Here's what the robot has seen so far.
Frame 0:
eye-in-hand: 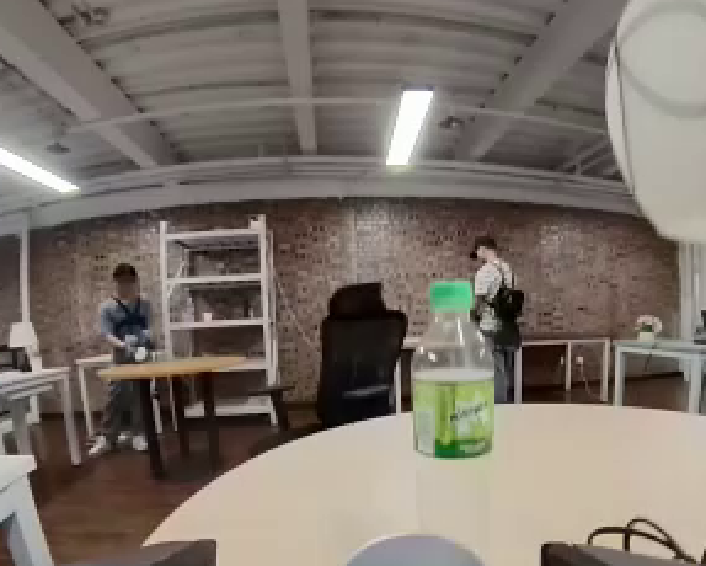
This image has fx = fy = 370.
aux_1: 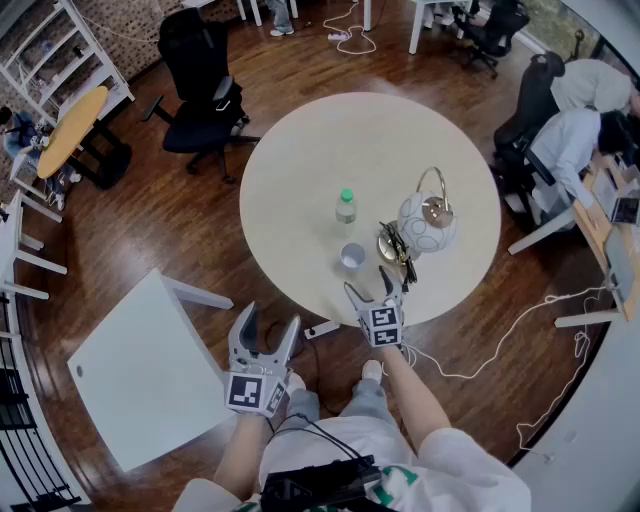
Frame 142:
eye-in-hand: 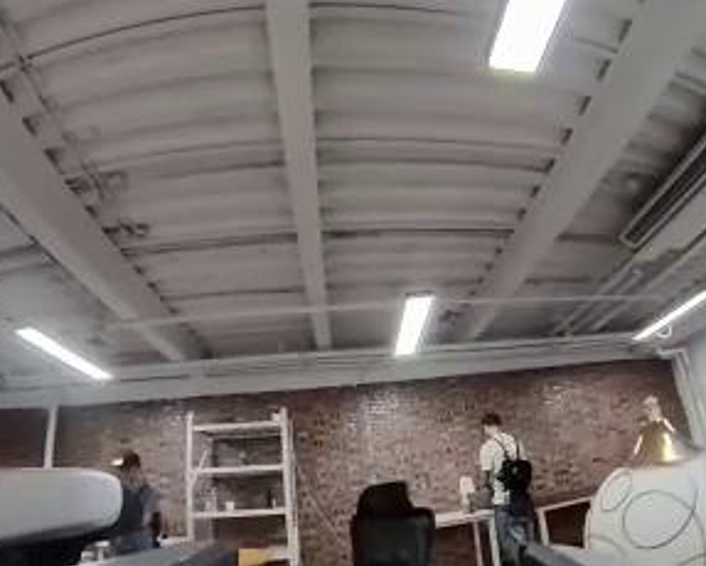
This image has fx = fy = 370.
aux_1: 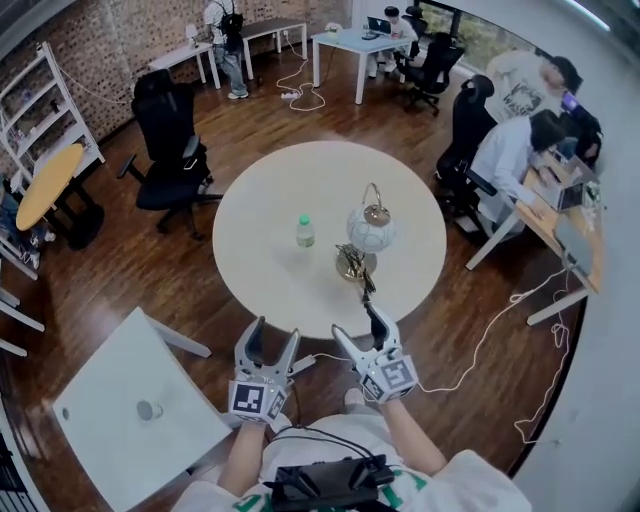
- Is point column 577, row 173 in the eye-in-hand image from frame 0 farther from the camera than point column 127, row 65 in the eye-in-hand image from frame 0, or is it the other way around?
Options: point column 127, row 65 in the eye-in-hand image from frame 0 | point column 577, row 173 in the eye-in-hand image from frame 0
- point column 577, row 173 in the eye-in-hand image from frame 0
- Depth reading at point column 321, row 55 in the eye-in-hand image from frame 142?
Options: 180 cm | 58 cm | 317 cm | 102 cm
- 180 cm
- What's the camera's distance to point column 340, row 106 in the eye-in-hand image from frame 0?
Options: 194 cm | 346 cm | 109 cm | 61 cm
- 346 cm
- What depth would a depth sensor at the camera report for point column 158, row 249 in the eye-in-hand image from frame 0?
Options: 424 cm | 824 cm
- 424 cm
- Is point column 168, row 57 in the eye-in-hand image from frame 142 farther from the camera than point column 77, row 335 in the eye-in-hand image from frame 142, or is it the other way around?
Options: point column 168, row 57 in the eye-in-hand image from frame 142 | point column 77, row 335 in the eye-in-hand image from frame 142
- point column 77, row 335 in the eye-in-hand image from frame 142
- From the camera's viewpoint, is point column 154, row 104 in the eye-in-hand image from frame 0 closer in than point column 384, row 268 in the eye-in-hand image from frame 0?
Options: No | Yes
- Yes
